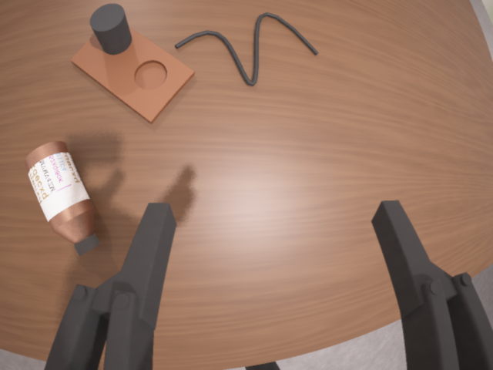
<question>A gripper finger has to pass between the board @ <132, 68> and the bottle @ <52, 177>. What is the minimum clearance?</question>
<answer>about 8 centimeters</answer>
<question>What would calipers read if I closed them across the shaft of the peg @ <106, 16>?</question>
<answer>about 4 centimeters</answer>
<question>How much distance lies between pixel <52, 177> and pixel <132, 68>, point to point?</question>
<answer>about 16 centimeters</answer>
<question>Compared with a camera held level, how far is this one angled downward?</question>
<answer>about 76°</answer>
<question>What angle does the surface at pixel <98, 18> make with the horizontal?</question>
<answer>about 0°</answer>
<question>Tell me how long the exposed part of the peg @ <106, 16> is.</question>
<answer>about 6 centimeters</answer>
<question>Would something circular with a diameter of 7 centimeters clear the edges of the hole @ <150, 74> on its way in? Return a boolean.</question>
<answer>false</answer>
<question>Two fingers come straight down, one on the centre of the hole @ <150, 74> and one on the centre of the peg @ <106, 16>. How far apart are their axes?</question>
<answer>about 7 centimeters</answer>
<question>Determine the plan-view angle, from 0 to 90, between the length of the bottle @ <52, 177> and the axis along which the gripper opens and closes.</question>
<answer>about 62°</answer>
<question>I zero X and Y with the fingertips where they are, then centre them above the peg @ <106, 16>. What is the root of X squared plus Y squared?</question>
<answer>about 24 centimeters</answer>
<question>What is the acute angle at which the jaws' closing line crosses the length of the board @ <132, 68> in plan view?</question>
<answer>about 37°</answer>
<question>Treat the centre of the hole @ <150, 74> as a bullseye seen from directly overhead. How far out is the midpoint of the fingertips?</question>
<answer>about 17 centimeters</answer>
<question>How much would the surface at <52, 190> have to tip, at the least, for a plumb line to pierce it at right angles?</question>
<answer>about 11°</answer>
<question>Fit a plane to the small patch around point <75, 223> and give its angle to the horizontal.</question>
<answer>about 42°</answer>
